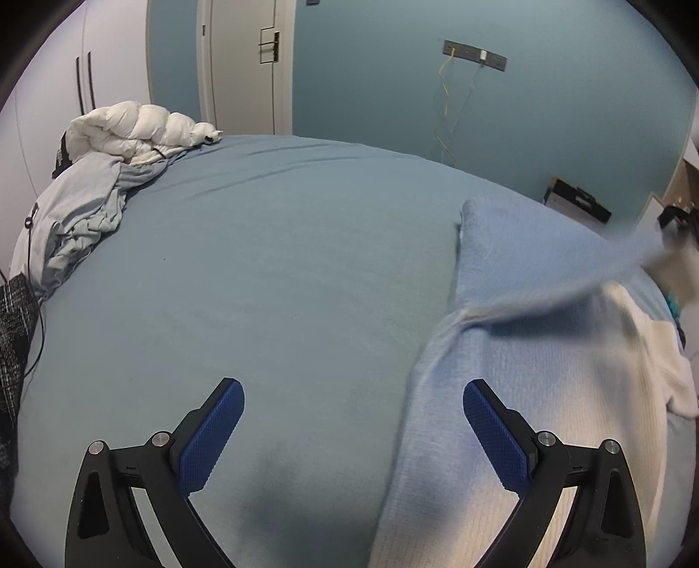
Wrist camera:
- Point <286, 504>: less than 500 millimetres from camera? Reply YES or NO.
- YES
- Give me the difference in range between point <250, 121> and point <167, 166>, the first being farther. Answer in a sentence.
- It's 956 millimetres deeper.
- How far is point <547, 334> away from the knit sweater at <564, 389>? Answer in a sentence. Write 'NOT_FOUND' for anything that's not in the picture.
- It comes to 88 millimetres.
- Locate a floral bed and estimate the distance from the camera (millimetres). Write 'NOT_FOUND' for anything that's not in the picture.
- NOT_FOUND
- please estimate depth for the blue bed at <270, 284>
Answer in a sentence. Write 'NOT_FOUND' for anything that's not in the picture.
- Its depth is about 348 millimetres.
